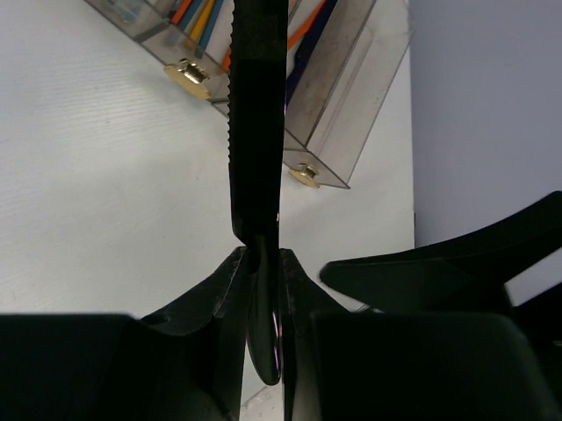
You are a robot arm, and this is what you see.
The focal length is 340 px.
the spot at pixel (133, 26) further than 0.2 metres from cam Answer: Yes
Check whether the spot at pixel (515, 143) lies at a greater depth than the spot at pixel (302, 141). Answer: Yes
how far away is the spot at pixel (375, 35) from the camera in this shot
(Unit: metres) Use a full sentence. Answer: The scene depth at the spot at pixel (375, 35) is 0.446 metres.
For the spot at pixel (515, 46) and the spot at pixel (216, 146), which is farther from the camera? Use a full sentence. Answer: In terms of distance to the camera, between the spot at pixel (515, 46) and the spot at pixel (216, 146) the larger belongs to the spot at pixel (515, 46).
